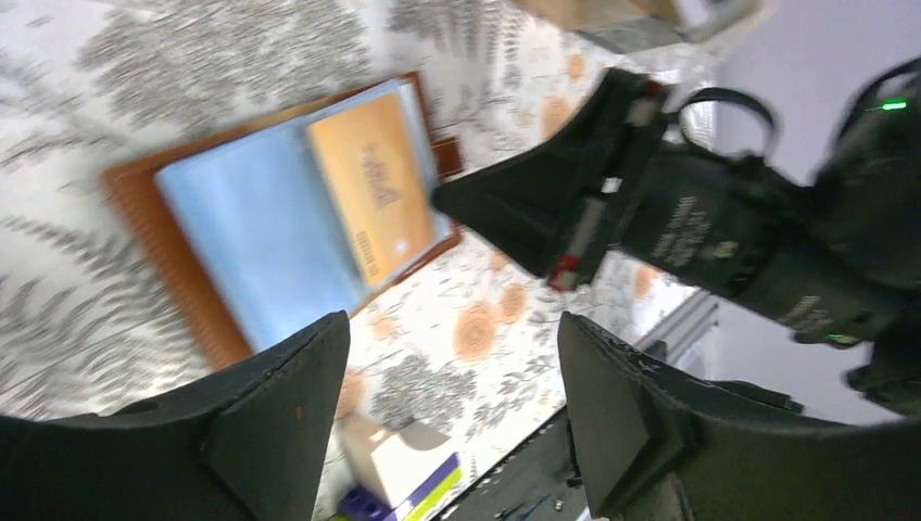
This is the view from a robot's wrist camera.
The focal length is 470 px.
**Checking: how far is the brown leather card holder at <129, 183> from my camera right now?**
about 0.166 m

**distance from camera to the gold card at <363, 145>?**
about 0.226 m

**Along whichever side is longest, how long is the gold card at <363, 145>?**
about 0.085 m

